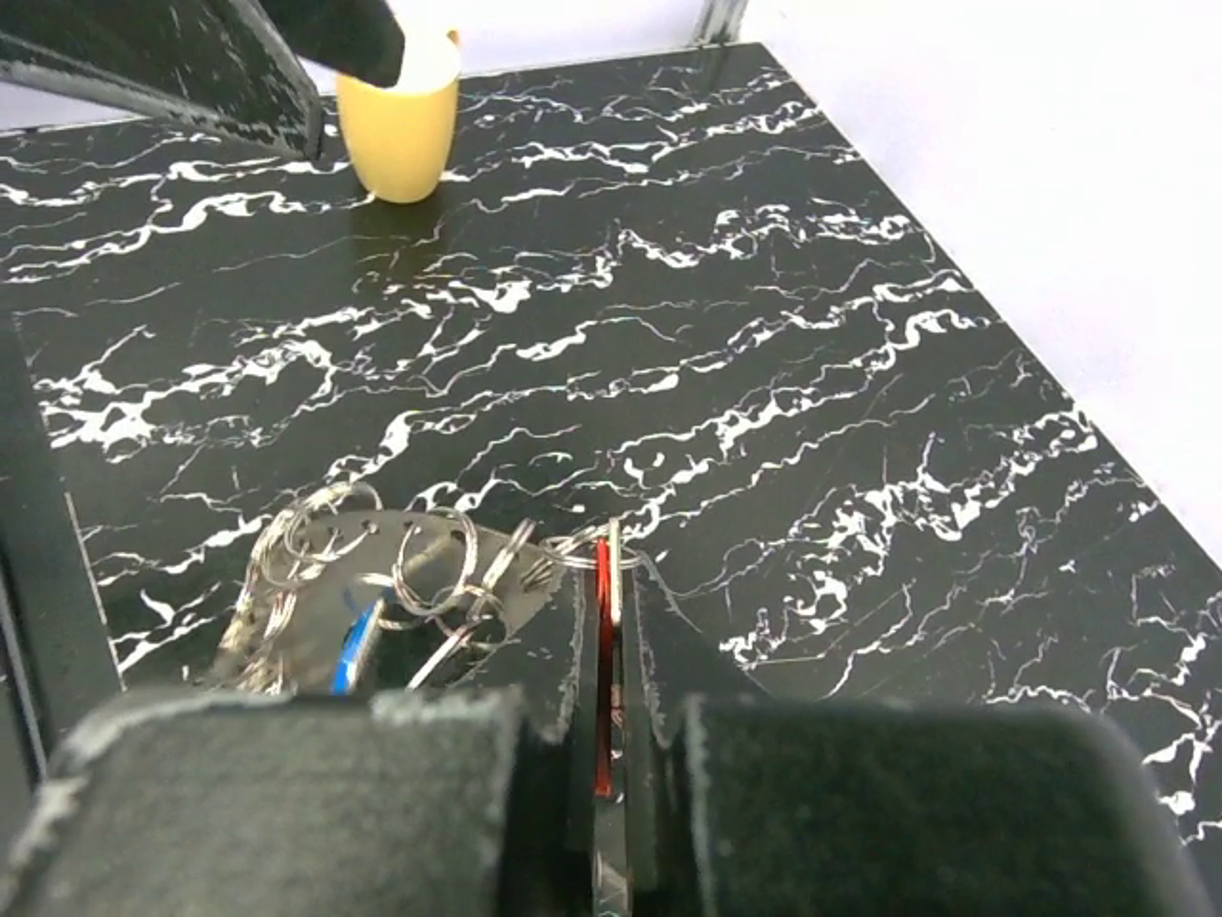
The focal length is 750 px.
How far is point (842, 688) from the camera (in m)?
0.453
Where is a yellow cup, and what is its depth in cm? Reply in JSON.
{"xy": [396, 128], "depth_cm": 49.1}
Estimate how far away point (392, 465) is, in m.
0.455
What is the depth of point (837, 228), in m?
0.668
